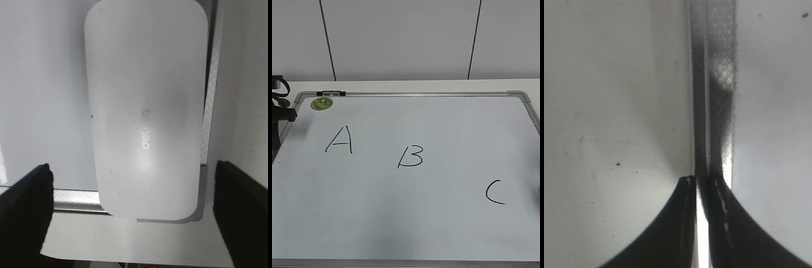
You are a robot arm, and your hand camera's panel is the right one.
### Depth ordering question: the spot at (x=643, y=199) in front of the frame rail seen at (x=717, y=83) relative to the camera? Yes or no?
no

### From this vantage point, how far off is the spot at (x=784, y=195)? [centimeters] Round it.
14 cm

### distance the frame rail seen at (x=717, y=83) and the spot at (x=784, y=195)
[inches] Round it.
3 in

